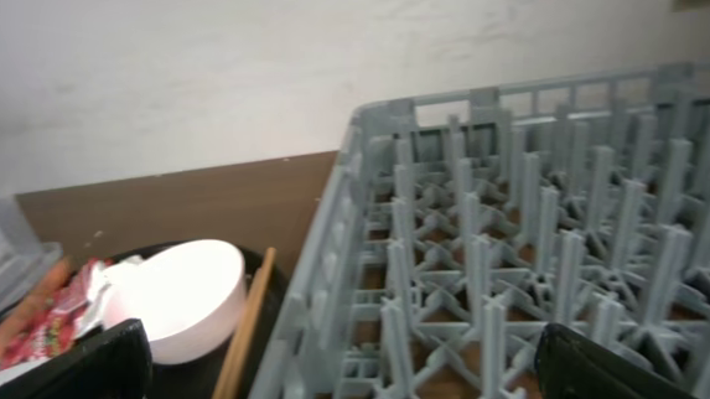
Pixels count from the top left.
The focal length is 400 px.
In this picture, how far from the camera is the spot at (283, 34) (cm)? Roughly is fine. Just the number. 57
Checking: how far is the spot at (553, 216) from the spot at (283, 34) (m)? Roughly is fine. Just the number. 0.44
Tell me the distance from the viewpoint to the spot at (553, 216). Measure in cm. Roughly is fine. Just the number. 30
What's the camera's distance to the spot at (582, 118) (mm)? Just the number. 450
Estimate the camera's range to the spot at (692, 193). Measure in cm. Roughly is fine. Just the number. 39
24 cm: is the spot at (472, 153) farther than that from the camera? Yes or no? yes
